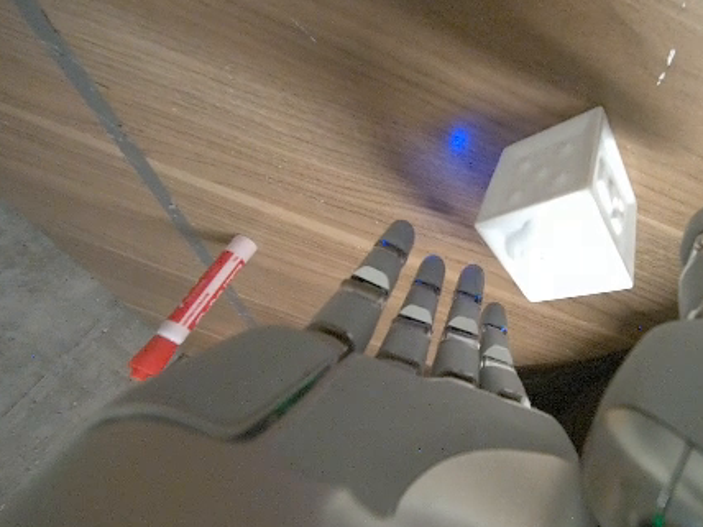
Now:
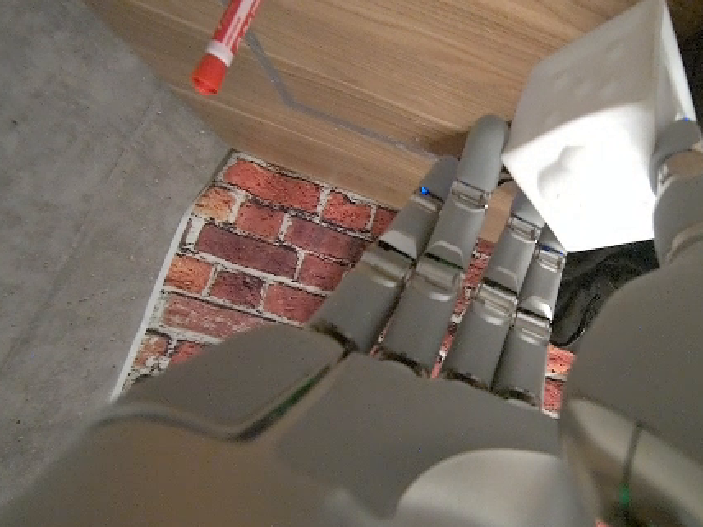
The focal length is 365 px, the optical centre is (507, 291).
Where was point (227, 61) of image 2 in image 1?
[179, 339]
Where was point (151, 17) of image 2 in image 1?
[122, 258]
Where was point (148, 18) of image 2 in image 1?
[118, 259]
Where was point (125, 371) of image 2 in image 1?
out of view
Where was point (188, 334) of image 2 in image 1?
out of view
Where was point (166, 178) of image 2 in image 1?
[90, 398]
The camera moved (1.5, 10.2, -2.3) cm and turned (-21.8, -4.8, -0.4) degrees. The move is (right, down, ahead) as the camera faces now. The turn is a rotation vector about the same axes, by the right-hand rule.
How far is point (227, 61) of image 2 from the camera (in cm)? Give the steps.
Match in image 1: (179, 339)
Lens distortion: small, but non-square pixels can throw off triangulation
Depth: about 30.0 cm
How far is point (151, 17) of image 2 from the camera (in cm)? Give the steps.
Match in image 1: (122, 258)
Lens distortion: small, but non-square pixels can throw off triangulation
Depth: about 42.7 cm
